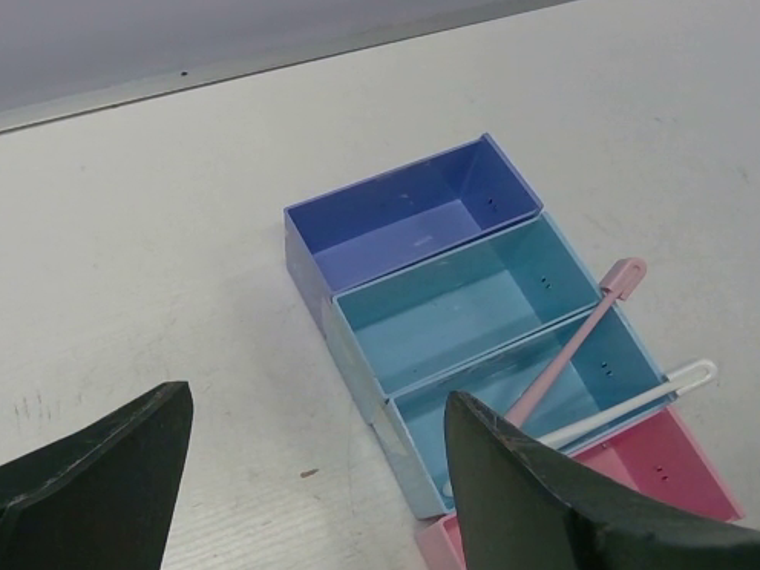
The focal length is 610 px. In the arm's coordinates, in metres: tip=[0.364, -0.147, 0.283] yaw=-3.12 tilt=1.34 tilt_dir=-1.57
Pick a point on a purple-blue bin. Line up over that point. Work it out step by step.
Purple-blue bin: pixel (350, 236)
Going straight down, the gripper lands at: (292, 539)
Error right in the image: about 0.036 m
Error up in the image: about 0.226 m
Image right, in the arm's axes = (cos(yaw), sin(yaw)) = (cos(-3.12), sin(-3.12)) = (-1.000, -0.022)
Image up, in the arm's axes = (-sin(yaw), cos(yaw)) = (0.022, -1.000)
Move = error right * image right + error up * image up = 0.036 * (-1.000, -0.022) + 0.226 * (0.022, -1.000) = (-0.031, -0.227) m
Goal = tip + move = (0.364, -0.147) + (-0.031, -0.227) = (0.333, -0.374) m
Length of the move = sqrt((-0.031)^2 + (-0.227)^2) = 0.229 m
Lined up before moving (within 0.02 m)? 0.229 >= 0.02, so no
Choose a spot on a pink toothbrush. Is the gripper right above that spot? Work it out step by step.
Pink toothbrush: pixel (619, 282)
Going straight down, the gripper lands at: (292, 539)
Error right in the image: about 0.200 m
Error up in the image: about 0.148 m
Image right, in the arm's axes = (cos(yaw), sin(yaw)) = (cos(-3.12), sin(-3.12)) = (-1.000, -0.022)
Image up, in the arm's axes = (-sin(yaw), cos(yaw)) = (0.022, -1.000)
Move = error right * image right + error up * image up = 0.200 * (-1.000, -0.022) + 0.148 * (0.022, -1.000) = (-0.197, -0.152) m
Goal = tip + move = (0.364, -0.147) + (-0.197, -0.152) = (0.167, -0.299) m
Length of the move = sqrt((-0.197)^2 + (-0.152)^2) = 0.249 m
Lined up (within 0.02 m)? 0.249 >= 0.02, so no
